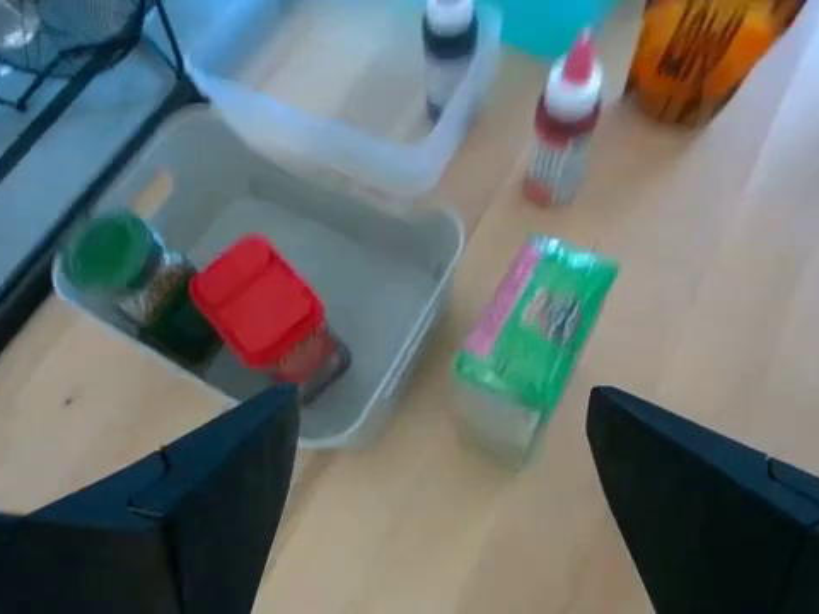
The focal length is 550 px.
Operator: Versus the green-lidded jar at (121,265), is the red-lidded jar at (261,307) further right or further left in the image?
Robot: Right
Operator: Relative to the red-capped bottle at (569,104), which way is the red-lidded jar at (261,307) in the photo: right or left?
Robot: Left
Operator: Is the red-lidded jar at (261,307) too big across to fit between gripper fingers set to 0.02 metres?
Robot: Yes
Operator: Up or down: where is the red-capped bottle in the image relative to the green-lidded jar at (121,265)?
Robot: Up
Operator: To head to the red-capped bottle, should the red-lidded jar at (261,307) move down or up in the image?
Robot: Up
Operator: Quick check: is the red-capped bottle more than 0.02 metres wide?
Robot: Yes
